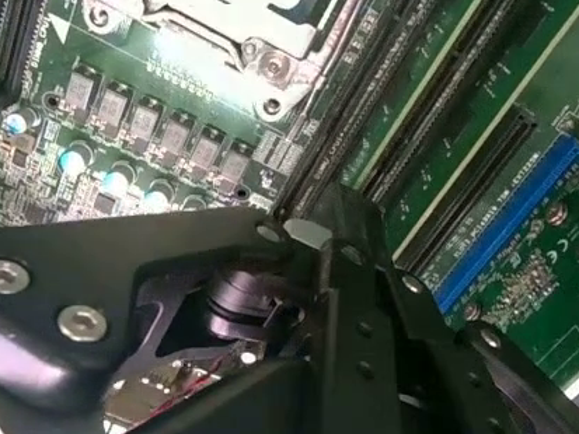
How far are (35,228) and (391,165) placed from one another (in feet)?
0.393

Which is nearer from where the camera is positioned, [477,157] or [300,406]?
[300,406]

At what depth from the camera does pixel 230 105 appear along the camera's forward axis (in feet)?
0.574

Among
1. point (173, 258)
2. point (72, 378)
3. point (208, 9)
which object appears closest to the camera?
point (72, 378)

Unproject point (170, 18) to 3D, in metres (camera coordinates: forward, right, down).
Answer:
(0.160, -0.034, -0.056)

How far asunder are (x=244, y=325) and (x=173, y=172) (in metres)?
0.087

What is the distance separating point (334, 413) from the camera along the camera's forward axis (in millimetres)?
73

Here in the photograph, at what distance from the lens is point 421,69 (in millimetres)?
165

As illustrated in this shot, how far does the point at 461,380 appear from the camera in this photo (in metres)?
0.093

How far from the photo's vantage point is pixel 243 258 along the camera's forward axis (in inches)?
4.34

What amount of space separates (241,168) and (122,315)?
110 millimetres

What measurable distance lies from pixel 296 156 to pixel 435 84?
1.90 inches

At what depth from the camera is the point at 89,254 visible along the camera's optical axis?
0.087 meters

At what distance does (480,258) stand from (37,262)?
146mm

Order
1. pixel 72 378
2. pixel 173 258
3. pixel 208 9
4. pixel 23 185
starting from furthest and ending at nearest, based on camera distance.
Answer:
pixel 23 185 > pixel 208 9 > pixel 173 258 > pixel 72 378

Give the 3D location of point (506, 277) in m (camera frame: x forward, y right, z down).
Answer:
(0.169, 0.067, 0.019)

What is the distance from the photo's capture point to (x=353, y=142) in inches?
6.96

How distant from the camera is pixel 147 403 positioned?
0.681 ft

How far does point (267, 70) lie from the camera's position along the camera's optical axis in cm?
16.6

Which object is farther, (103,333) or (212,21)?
(212,21)

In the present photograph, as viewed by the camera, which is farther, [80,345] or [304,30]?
[304,30]

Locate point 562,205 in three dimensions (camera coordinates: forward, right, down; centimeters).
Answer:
(15.9, 7.9, -0.3)

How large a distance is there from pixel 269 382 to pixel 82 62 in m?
0.129
